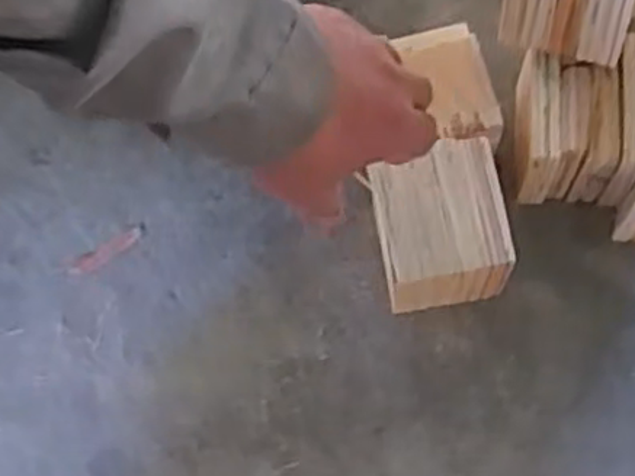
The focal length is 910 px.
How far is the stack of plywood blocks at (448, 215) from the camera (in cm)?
62.8
